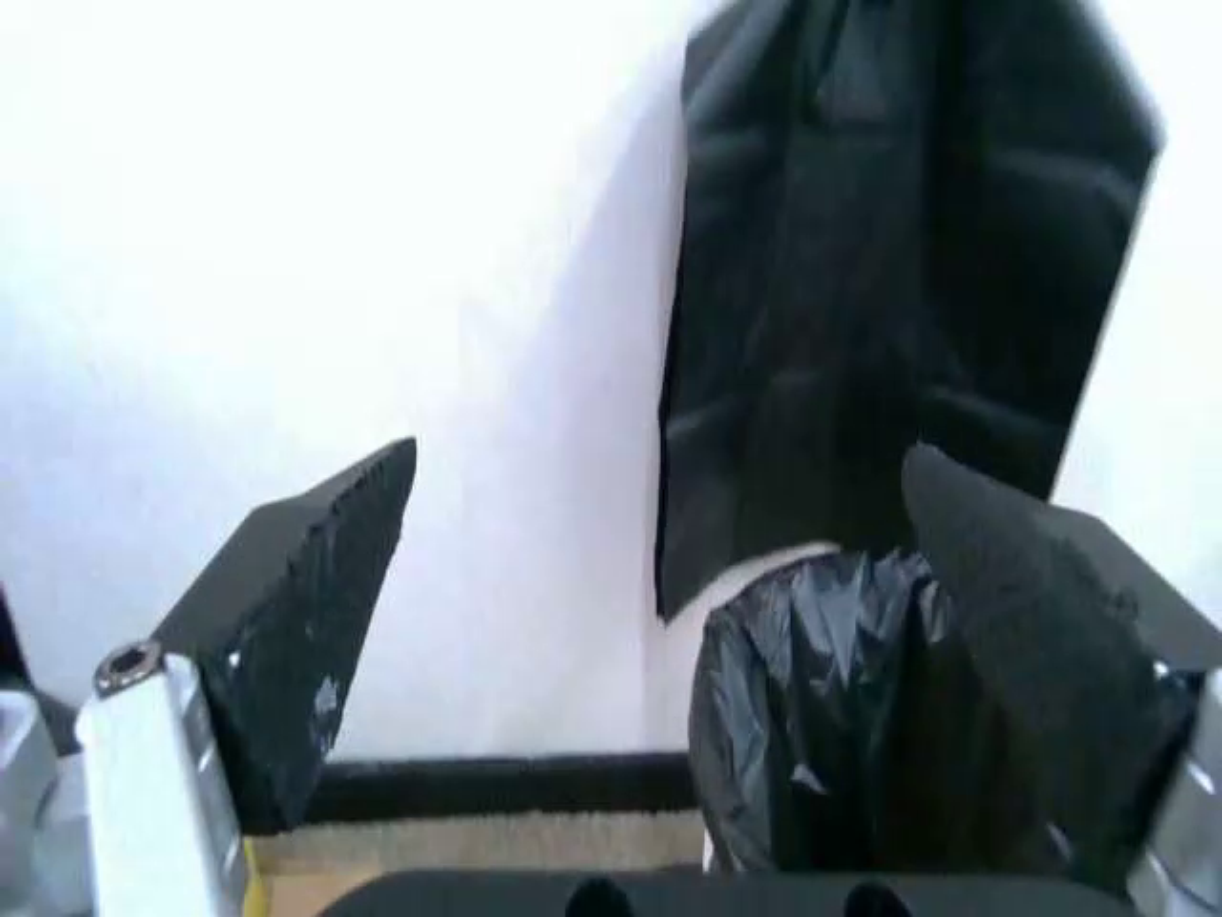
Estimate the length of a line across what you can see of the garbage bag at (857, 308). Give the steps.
True span ~ 25.8 cm
Edges: (674, 302), (1101, 317)
Apparent span = sqrt((1101 - 674)**2 + (317 - 302)**2) = 427 px
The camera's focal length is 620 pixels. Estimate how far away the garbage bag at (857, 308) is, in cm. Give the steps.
Depth = focal length * true span / apparent span = 620 * 25.8 / 427 = 37.5 cm
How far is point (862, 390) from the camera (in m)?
0.437
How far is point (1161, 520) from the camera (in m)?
0.507
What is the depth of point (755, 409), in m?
0.413
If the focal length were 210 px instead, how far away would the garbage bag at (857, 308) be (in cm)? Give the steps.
Depth = focal length * true span / apparent span = 210 * 25.8 / 427 = 12.7 cm
